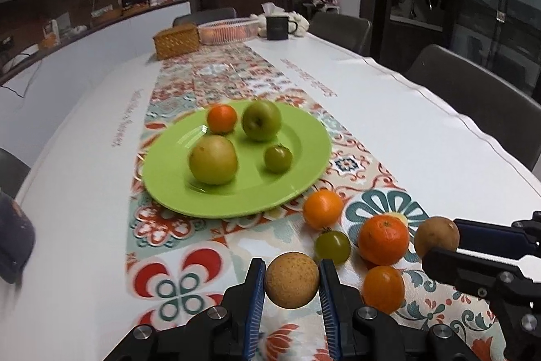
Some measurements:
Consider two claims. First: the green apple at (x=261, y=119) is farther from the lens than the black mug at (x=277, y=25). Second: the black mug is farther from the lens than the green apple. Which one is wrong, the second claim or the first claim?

The first claim.

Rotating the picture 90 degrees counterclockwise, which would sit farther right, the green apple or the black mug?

The green apple.

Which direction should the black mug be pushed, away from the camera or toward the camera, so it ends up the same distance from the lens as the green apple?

Toward the camera.

